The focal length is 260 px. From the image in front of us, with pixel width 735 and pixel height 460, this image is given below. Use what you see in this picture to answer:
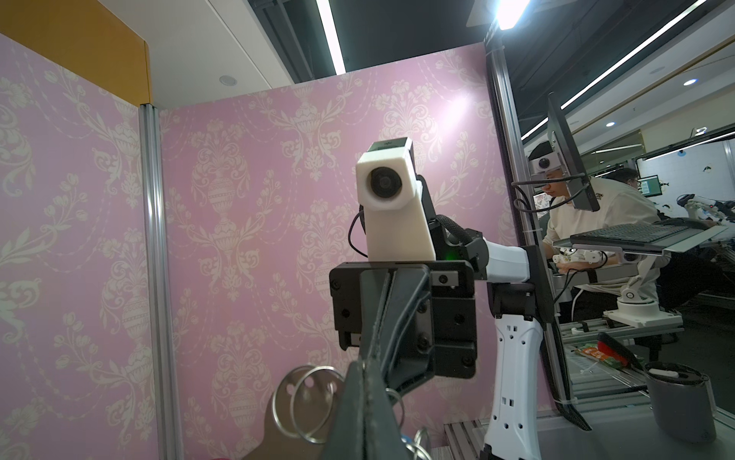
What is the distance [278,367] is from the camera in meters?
0.70

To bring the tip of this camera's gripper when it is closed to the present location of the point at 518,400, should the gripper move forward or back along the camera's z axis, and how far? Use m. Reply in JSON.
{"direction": "forward", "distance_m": 0.283}

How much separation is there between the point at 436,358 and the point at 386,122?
0.66m

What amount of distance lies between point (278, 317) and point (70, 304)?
417 mm

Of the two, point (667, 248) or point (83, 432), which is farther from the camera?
point (83, 432)

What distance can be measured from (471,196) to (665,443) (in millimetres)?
591

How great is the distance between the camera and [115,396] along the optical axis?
587 millimetres

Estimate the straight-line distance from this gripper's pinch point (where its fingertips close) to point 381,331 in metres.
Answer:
0.03

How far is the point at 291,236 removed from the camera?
2.375ft

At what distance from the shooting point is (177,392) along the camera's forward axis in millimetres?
709

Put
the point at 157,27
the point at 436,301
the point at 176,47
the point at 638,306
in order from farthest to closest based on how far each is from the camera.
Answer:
the point at 176,47
the point at 157,27
the point at 638,306
the point at 436,301

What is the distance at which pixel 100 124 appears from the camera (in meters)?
0.64

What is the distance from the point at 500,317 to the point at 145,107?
1.04 meters

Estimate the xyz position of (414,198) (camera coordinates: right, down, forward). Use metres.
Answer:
(0.033, -0.017, 0.171)

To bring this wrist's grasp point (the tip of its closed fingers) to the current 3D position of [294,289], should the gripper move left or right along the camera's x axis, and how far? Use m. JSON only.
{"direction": "left", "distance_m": 0.193}

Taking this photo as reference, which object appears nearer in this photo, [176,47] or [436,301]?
[436,301]

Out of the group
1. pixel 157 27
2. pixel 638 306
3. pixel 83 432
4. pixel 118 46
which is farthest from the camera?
pixel 157 27

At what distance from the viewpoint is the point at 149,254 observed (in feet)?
2.34

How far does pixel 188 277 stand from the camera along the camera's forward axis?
73.5 centimetres

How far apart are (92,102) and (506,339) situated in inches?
40.28

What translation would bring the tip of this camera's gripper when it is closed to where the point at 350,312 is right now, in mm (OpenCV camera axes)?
(-9, 9, 95)

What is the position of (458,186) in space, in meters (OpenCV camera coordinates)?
(0.255, -0.100, 0.702)

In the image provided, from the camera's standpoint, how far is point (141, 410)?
641mm

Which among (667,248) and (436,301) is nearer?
(436,301)

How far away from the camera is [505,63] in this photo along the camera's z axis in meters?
0.68

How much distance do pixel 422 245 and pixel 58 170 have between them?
0.78m

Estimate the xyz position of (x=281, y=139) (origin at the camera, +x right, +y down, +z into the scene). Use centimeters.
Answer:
(-24.1, -23.3, 74.7)
